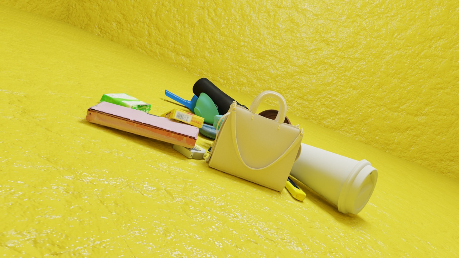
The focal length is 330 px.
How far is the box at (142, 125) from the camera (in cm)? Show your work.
Edge pixels: (87, 109), (197, 138)
Real span parallel to the image plane ~ 24.7 cm
Apparent span = sqrt((197 - 87)**2 + (138 - 109)**2) = 114 px
Distance from the camera = focal length * real span / apparent span = 330 * 24.7 / 114 = 71.5 cm
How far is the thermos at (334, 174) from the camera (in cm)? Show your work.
Edge pixels: (294, 162), (372, 193)
Real span parallel to the image plane ~ 20.3 cm
Apparent span = sqrt((372 - 294)**2 + (193 - 162)**2) = 84 px
Distance from the camera = focal length * real span / apparent span = 330 * 20.3 / 84 = 79.8 cm
